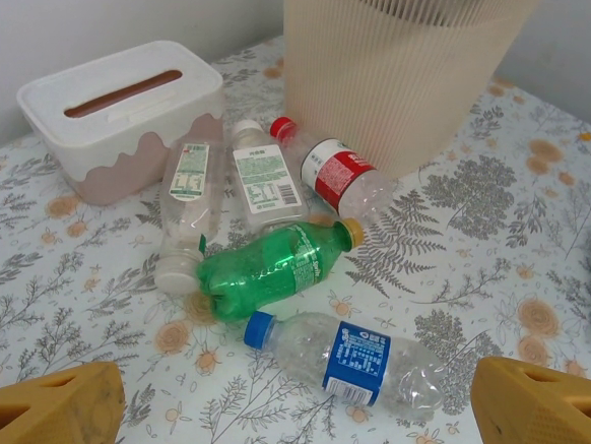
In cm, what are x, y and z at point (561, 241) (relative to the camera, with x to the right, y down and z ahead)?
(30.8, 2.3, 46.5)

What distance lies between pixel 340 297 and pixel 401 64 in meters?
0.227

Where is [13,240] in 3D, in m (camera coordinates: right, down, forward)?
(-0.282, 0.018, 0.392)

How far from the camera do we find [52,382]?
7.9 cm

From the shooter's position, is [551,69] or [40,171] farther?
[551,69]

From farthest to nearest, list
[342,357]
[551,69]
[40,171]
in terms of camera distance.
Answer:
1. [551,69]
2. [40,171]
3. [342,357]

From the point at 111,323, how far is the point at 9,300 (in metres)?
0.097

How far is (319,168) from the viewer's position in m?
0.423

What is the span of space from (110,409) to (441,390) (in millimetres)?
274

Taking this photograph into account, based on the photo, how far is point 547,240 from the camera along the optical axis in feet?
1.518

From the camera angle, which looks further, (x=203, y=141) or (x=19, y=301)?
(x=203, y=141)

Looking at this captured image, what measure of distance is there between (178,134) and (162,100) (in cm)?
3.8

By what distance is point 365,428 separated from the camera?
1.041ft

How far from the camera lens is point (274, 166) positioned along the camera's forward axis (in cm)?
43.7

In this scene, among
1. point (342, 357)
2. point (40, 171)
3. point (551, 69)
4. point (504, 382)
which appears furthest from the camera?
point (551, 69)

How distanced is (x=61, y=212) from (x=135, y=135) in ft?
0.400

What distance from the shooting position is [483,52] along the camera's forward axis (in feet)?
1.249

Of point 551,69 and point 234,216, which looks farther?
point 551,69

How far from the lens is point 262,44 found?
0.672 meters

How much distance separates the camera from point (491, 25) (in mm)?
353

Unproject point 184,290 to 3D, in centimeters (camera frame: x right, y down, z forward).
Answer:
(-10.0, 6.2, 35.8)

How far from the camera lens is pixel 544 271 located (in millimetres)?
434

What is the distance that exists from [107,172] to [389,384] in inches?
12.80
